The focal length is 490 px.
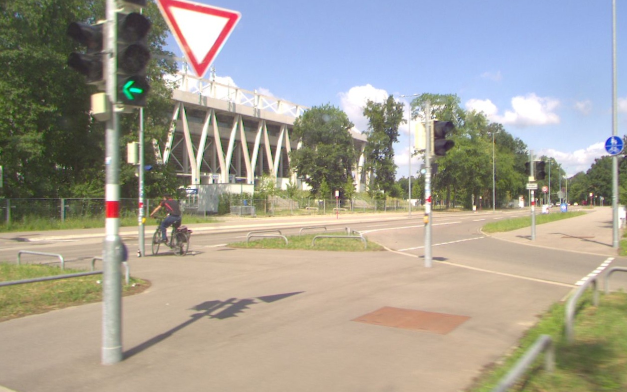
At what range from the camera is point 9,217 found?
1432 inches

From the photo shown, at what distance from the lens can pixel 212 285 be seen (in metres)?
8.68

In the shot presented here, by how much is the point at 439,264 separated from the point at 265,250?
6394 millimetres

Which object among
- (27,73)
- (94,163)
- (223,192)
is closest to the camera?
(27,73)

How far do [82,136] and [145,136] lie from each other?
3256cm

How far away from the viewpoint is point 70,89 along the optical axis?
43.7 m

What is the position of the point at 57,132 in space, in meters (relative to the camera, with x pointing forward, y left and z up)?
(41.68, 20.24, 4.86)

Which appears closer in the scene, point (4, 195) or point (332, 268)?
point (332, 268)

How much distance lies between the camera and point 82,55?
15.7 ft

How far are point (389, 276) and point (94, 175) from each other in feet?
127

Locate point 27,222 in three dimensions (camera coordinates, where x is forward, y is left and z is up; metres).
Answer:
(34.77, 18.77, -1.73)

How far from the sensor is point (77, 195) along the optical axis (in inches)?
1600

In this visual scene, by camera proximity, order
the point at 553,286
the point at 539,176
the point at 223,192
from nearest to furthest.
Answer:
the point at 553,286
the point at 539,176
the point at 223,192

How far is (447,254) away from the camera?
13.5 m

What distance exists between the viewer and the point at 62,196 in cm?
3992

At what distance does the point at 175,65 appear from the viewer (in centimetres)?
505

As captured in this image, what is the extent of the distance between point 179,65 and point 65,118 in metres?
42.3

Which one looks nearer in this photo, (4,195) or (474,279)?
(474,279)

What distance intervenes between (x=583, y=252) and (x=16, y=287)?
45.8 feet

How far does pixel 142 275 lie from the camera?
10181mm

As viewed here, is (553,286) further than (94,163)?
No

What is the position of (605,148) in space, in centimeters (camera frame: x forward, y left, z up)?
(1486, -945, 148)

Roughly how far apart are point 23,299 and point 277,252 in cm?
794
